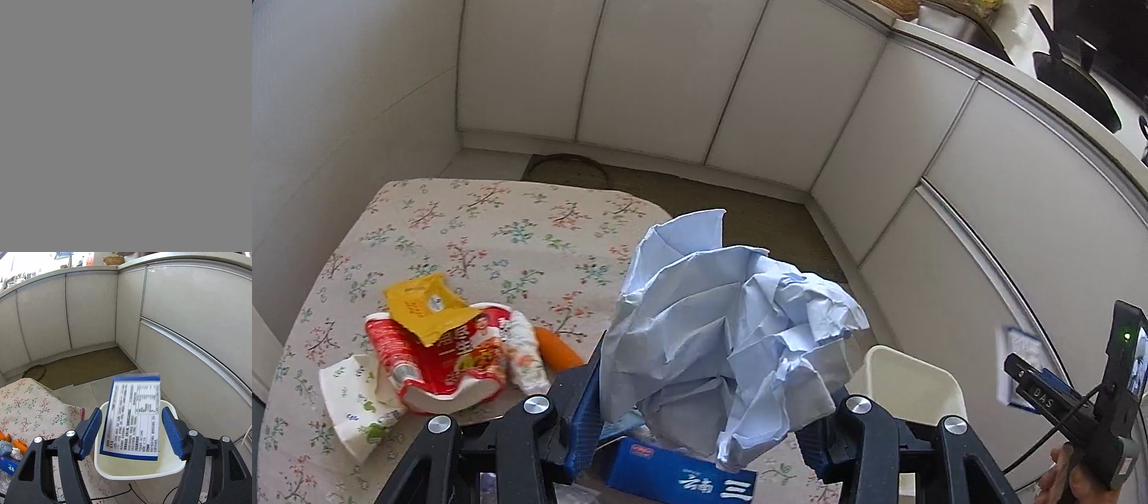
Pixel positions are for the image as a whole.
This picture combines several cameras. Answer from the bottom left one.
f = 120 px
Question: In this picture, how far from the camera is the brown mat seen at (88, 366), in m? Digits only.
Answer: 0.892

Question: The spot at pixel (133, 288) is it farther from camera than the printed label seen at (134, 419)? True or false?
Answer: True

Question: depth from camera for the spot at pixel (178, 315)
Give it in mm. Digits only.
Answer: 378

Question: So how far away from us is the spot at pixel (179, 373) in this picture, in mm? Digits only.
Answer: 461

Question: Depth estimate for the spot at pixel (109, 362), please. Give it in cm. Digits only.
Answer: 94.5

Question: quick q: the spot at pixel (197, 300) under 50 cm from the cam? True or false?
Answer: True

